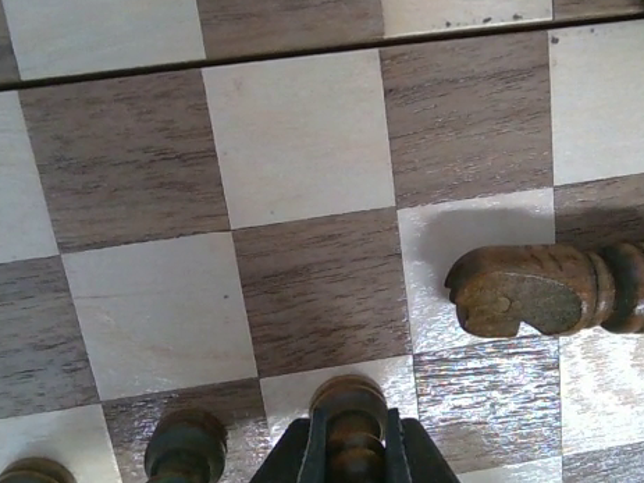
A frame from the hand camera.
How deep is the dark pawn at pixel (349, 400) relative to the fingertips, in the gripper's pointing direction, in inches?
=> 0.3
